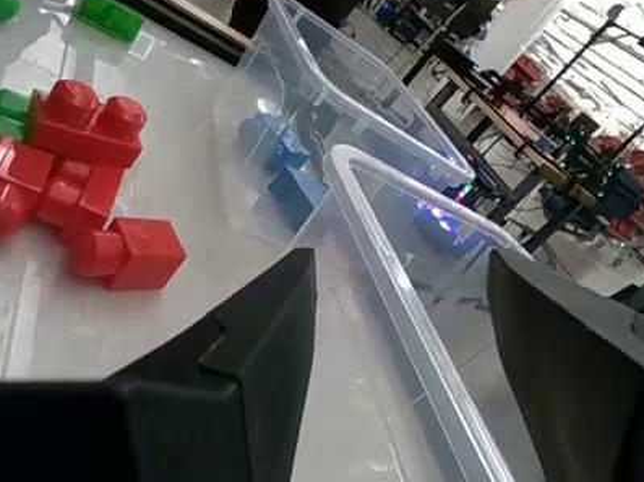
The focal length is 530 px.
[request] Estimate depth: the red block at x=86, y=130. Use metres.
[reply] Approximately 0.325 m
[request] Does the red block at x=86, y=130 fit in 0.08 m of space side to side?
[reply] Yes
